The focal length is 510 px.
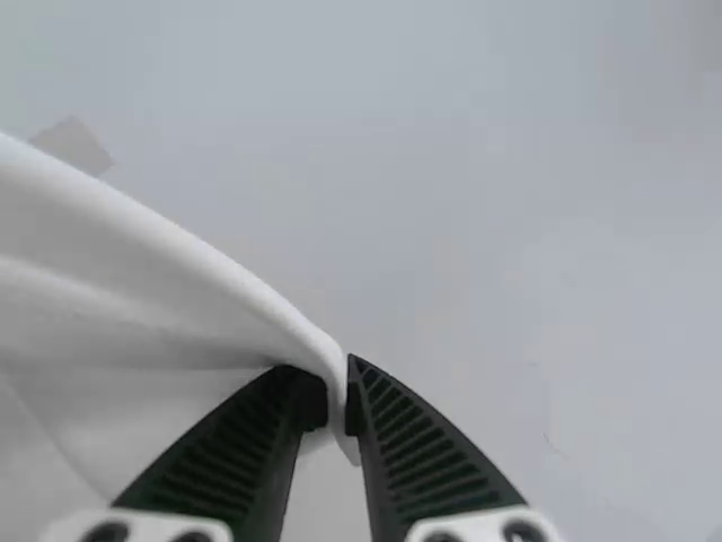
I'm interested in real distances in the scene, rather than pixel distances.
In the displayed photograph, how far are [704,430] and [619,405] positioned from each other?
0.075 meters

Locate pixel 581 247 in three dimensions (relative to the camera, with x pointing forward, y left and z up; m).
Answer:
(0.309, -0.127, 0.014)

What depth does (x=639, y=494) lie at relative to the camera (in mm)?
324

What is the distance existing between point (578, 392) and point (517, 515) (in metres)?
0.258

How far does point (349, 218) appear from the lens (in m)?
0.263

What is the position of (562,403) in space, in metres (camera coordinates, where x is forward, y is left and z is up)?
(0.305, -0.114, -0.079)

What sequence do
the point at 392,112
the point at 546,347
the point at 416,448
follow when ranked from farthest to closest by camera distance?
the point at 546,347 > the point at 392,112 > the point at 416,448

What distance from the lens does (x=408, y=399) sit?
4.32 inches

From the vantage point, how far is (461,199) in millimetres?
283

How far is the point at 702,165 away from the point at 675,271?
76 millimetres

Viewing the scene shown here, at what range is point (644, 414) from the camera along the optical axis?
1.064 feet

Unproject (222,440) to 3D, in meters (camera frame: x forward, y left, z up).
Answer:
(0.094, 0.027, -0.031)

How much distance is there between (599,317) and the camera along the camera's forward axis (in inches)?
12.31

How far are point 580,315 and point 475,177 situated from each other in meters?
0.107

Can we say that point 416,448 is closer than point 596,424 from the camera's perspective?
Yes

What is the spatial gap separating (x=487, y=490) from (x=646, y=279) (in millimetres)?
288

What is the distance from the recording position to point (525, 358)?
29.6cm

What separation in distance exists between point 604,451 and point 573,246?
0.419 ft

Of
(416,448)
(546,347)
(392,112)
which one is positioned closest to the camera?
(416,448)

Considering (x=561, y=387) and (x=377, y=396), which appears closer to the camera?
(x=377, y=396)

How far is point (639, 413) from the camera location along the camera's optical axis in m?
0.323

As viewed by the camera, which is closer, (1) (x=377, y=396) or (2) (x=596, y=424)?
(1) (x=377, y=396)

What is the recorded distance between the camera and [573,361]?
1.007 ft
